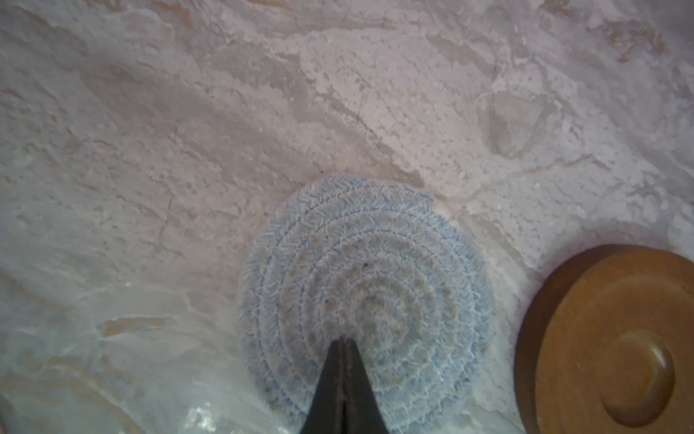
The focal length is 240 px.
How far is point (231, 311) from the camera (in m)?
0.099
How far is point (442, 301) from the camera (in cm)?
10.9
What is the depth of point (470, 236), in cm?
11.0
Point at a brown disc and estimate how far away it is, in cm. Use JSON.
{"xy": [603, 369], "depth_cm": 10.9}
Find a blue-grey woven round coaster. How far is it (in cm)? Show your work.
Location: (364, 267)
Opposite edges: (241, 296), (492, 310)
Size in the image = sqrt((492 - 241)^2 + (310 - 296)^2) = 251 px
Actual size: about 11.1 cm
Depth = focal length * actual size / size in the image = 240 * 11.1 / 251 = 10.6 cm
